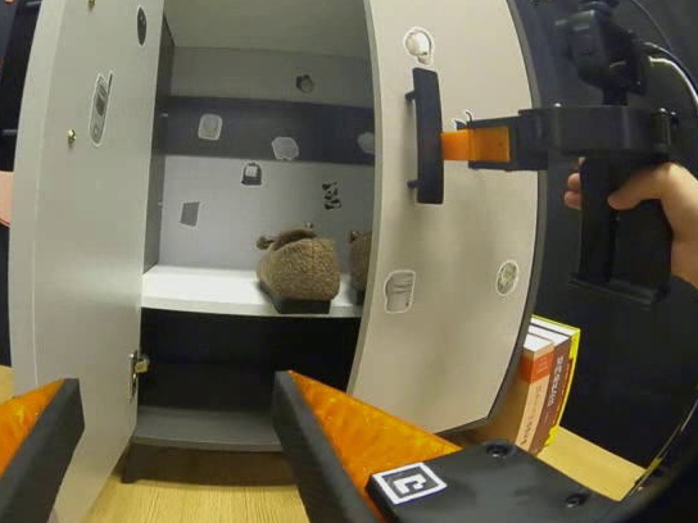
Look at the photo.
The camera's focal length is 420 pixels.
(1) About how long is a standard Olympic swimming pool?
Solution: A standard Olympic swimming pool is 50 metres long.
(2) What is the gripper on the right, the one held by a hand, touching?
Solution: The black door handle
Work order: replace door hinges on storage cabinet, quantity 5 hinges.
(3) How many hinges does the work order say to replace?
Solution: The work order says to replace 5 hinges.
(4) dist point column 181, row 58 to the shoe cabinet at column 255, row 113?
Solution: ~0.172 m.
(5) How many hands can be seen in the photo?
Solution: One hand
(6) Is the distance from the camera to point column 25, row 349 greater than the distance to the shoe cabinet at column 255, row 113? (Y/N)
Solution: N.
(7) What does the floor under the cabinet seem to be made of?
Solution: Wood or wood-look flooring
